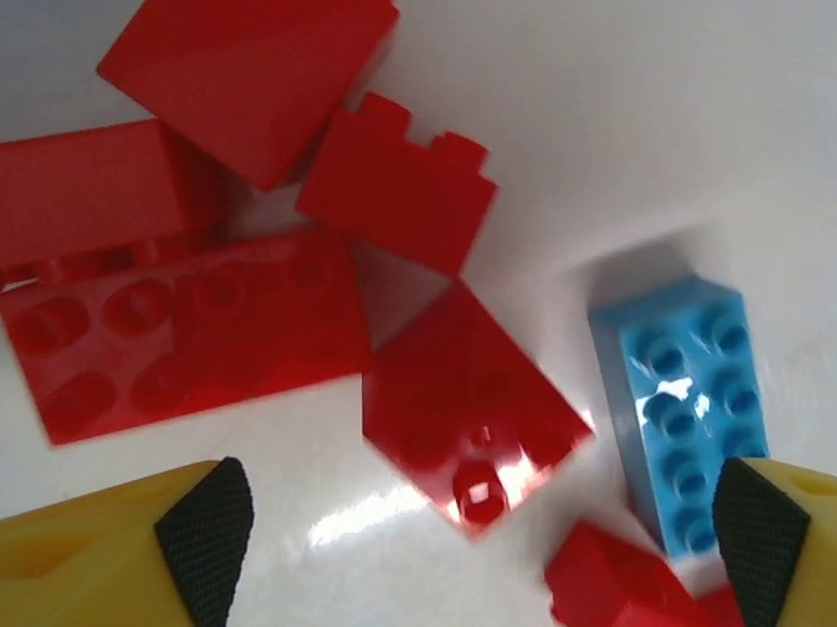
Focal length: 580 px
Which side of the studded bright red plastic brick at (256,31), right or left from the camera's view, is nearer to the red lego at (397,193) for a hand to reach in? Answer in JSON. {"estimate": "right"}
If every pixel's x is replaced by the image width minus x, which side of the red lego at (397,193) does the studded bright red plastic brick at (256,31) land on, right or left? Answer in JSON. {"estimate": "right"}
